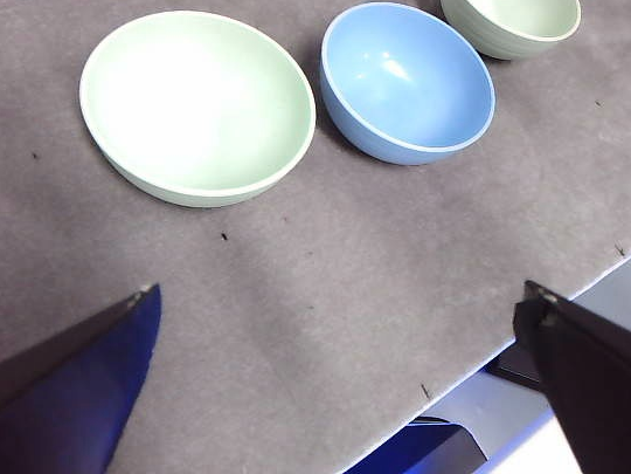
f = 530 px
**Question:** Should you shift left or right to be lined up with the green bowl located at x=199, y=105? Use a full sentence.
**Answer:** The side of the gripper that the green bowl located at x=199, y=105 is on is the left.

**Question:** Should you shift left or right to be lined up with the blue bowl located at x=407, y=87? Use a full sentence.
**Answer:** The side of the gripper that the blue bowl located at x=407, y=87 is on is the right.

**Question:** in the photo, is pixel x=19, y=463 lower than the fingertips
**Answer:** Yes.

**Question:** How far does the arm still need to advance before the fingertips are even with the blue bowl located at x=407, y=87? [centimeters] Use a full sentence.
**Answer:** The fingertips would draw even with the blue bowl located at x=407, y=87 after a forward move of 33.9 cm.

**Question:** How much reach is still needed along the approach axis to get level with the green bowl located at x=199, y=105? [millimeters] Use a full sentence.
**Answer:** Along where the gripper points, the separation between its tips and the green bowl located at x=199, y=105 is 264 mm.

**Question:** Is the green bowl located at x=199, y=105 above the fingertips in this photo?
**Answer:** Yes.

